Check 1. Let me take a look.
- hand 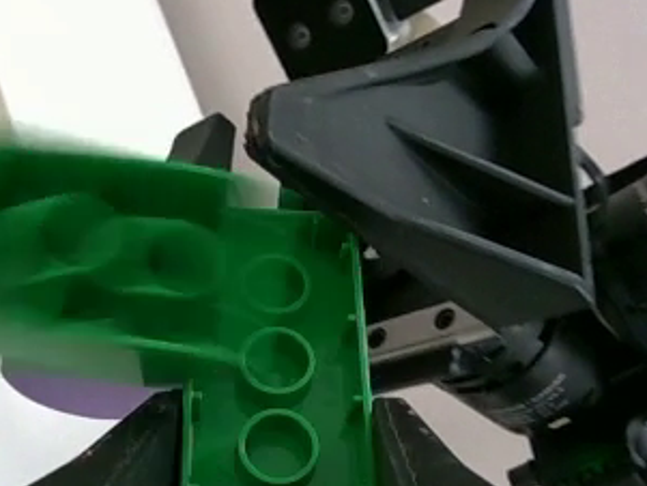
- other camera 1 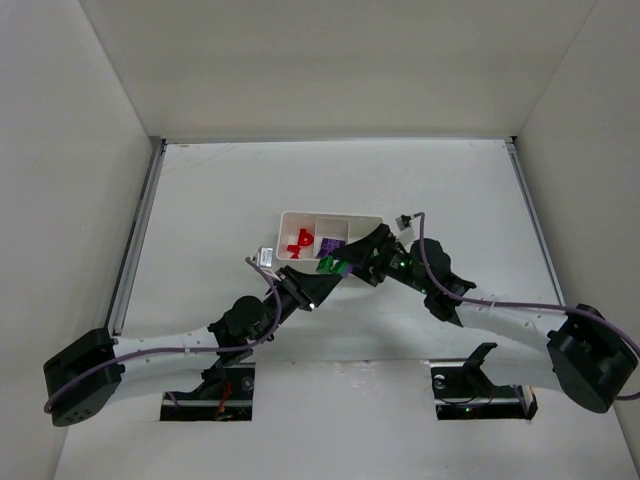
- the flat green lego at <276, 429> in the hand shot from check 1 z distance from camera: 13.5 cm.
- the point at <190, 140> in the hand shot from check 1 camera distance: 27.9 cm.
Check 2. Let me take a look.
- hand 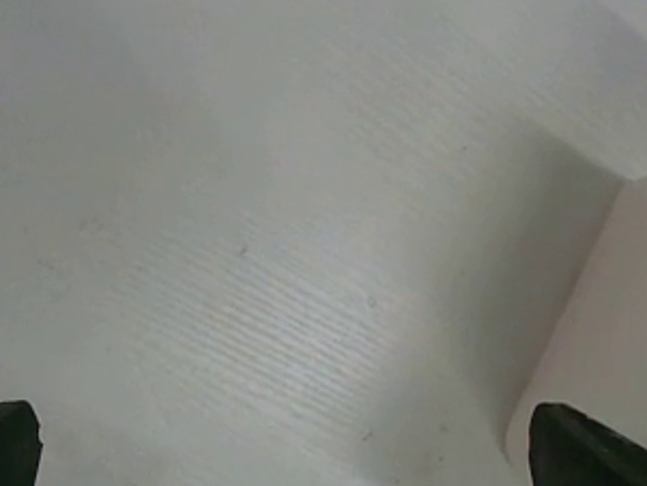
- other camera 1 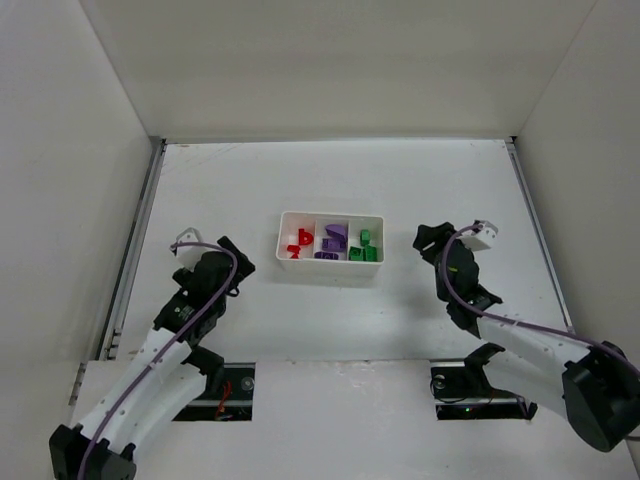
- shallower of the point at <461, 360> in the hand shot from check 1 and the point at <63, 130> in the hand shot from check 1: The point at <461, 360> in the hand shot from check 1.
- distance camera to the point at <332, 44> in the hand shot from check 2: 29.3 cm.
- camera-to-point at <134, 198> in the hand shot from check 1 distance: 14.0 cm.
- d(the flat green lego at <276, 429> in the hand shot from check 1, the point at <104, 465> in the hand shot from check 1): 3.6 cm.
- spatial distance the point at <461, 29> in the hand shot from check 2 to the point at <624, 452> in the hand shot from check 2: 22.8 cm.
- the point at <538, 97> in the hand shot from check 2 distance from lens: 32.3 cm.
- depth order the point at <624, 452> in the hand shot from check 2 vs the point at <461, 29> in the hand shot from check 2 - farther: The point at <461, 29> in the hand shot from check 2.
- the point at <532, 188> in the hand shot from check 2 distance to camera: 31.6 cm.
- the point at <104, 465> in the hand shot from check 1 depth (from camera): 10.5 cm.
